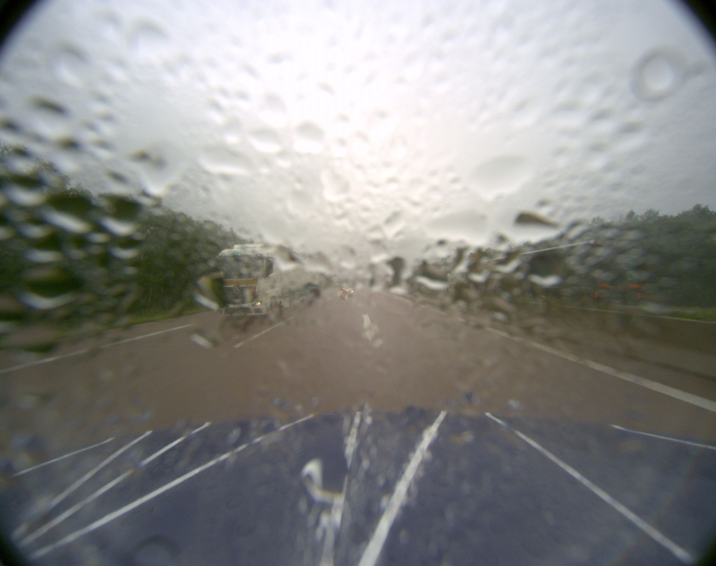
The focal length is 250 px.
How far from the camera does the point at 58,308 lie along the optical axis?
22386mm

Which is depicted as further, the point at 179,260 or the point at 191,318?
the point at 179,260

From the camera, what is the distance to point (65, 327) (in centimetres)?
2168

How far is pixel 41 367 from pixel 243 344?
13.6 ft

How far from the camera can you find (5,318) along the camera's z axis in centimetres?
2007

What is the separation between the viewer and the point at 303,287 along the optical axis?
20239 millimetres

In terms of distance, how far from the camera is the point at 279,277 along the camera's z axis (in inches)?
558

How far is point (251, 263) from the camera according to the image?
13.7m

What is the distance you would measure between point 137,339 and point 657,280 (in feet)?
69.9

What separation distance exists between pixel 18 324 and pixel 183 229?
66.4 ft

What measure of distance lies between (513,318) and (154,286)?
4129 centimetres

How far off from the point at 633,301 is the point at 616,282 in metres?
1.13

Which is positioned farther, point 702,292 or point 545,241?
point 545,241

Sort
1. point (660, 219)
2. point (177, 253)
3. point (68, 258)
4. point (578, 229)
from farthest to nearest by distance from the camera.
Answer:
point (578, 229) > point (177, 253) > point (68, 258) > point (660, 219)

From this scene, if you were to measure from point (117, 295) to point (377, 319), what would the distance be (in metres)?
28.9

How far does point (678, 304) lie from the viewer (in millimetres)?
11720

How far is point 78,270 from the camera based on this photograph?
79.5 feet

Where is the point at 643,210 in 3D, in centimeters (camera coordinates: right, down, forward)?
(1300, -345, 1151)

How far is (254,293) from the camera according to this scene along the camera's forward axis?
11.8 meters

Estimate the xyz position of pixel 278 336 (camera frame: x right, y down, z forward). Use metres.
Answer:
(-2.66, 1.65, 8.26)

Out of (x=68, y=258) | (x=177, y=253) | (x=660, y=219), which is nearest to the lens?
(x=660, y=219)

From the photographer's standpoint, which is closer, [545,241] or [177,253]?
[177,253]

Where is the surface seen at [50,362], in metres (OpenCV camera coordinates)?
(-7.39, 1.83, 6.02)
